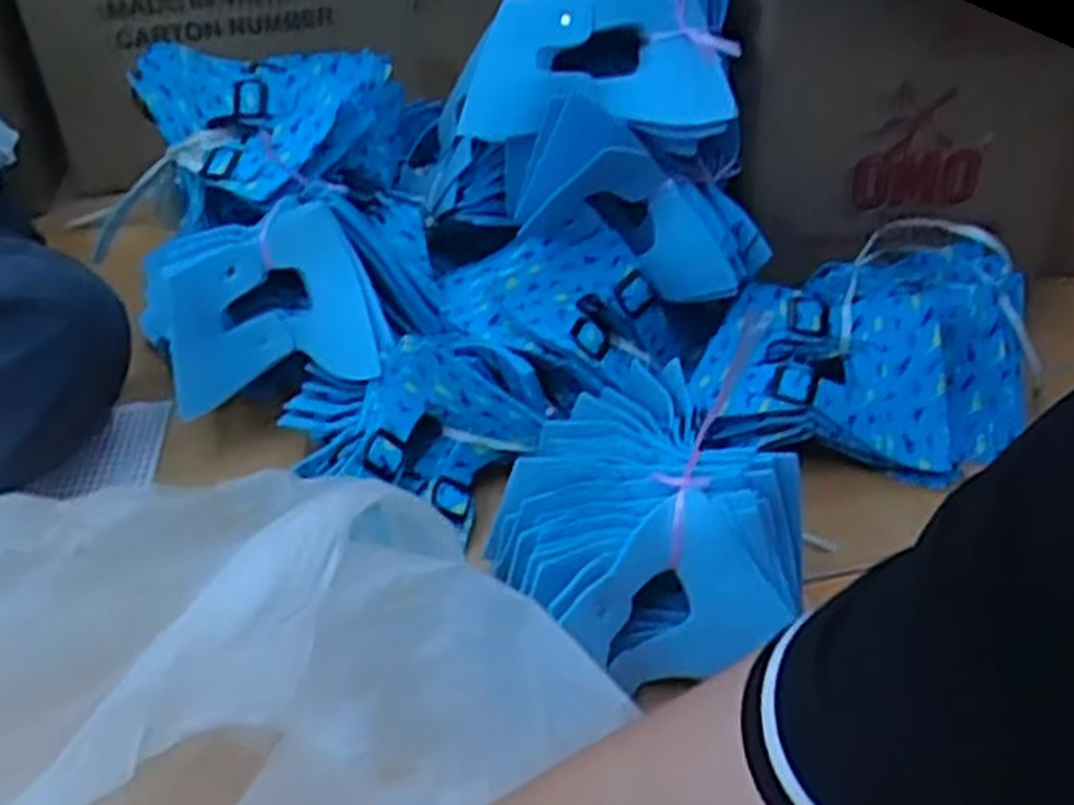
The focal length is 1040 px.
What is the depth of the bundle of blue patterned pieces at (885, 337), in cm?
79.3
